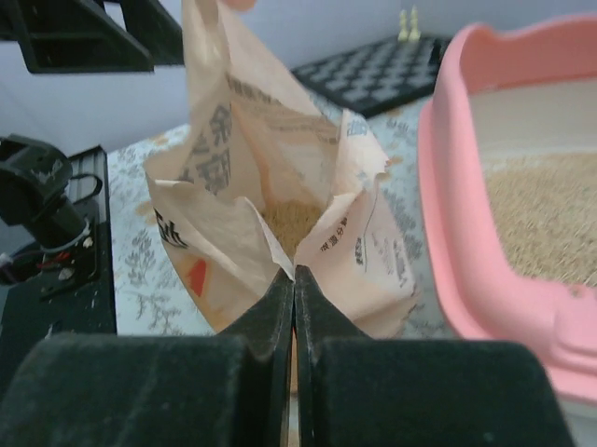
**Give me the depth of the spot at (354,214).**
Roughly 170 millimeters

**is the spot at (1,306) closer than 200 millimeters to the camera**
No

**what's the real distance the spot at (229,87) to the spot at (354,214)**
Roughly 95 millimeters

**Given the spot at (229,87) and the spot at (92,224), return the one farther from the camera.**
The spot at (92,224)

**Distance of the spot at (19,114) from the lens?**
Roughly 651 millimeters

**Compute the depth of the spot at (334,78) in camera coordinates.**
Roughly 709 millimeters

